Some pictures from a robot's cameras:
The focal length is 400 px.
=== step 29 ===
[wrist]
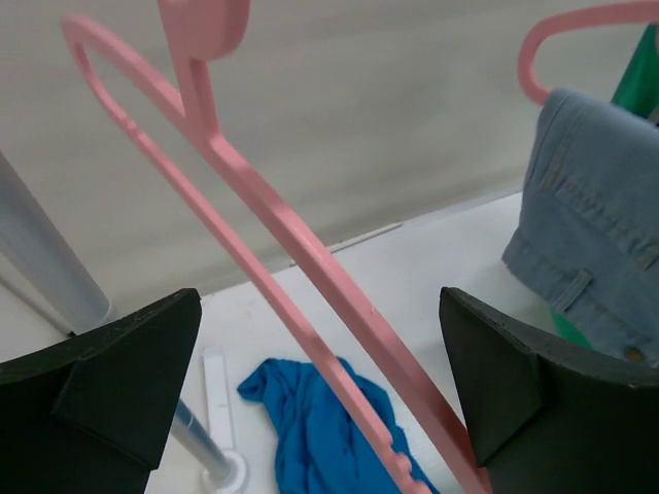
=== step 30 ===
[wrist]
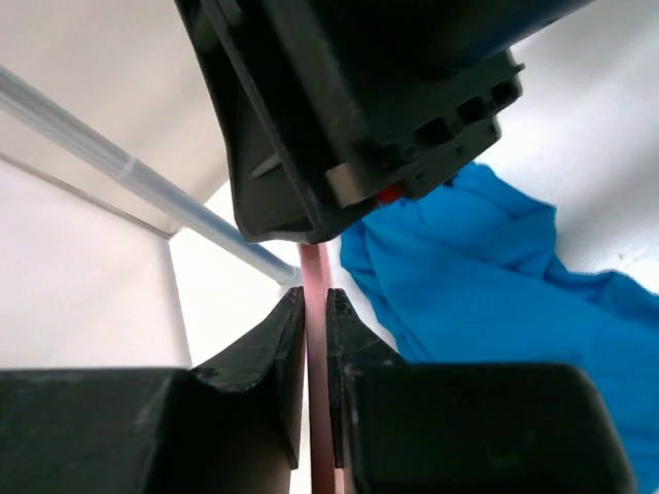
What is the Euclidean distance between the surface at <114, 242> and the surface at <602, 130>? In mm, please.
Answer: 638
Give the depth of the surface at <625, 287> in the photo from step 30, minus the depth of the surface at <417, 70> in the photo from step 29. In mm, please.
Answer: -291
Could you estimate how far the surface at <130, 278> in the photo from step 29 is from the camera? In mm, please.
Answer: 662
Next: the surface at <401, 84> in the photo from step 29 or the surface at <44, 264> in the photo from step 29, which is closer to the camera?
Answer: surface at <44, 264> in the photo from step 29
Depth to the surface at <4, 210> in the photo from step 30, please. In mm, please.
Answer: 481
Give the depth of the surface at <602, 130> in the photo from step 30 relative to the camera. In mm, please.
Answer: 364
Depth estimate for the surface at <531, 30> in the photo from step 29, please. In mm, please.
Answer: 394
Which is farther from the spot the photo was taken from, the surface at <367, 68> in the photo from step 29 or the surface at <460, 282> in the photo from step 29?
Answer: surface at <460, 282> in the photo from step 29
